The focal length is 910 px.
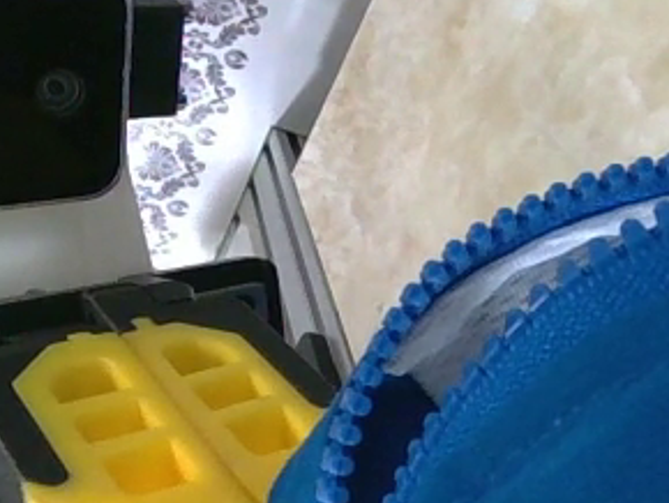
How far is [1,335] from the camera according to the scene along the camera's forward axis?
16.5cm

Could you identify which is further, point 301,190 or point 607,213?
point 301,190

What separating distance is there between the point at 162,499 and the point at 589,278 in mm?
69

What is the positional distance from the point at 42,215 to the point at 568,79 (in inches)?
8.22

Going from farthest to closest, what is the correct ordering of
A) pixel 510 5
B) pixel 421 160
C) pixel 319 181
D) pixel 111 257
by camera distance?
pixel 319 181
pixel 421 160
pixel 510 5
pixel 111 257

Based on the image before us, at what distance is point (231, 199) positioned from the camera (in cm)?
67.3

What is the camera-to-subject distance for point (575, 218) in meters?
0.090

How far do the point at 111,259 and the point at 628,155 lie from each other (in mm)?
169

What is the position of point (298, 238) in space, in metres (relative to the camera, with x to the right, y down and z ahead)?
(-0.020, -0.007, 0.539)

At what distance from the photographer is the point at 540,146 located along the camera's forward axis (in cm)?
32.8

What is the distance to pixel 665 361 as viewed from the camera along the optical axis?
0.069m

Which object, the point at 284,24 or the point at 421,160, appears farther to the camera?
the point at 284,24

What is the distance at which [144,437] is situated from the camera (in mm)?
131

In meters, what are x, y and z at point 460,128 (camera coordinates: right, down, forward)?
(0.054, -0.053, 0.389)

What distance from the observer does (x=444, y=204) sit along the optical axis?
38.5cm

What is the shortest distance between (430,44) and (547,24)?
0.101 m

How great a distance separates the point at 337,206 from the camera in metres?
0.497

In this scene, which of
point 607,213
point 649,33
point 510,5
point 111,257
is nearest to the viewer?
point 607,213

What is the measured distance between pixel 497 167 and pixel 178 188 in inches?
13.92

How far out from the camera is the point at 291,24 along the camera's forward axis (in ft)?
2.000

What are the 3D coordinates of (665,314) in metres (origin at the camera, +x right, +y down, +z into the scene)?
(0.027, 0.005, 0.073)

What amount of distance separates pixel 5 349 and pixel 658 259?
0.357ft
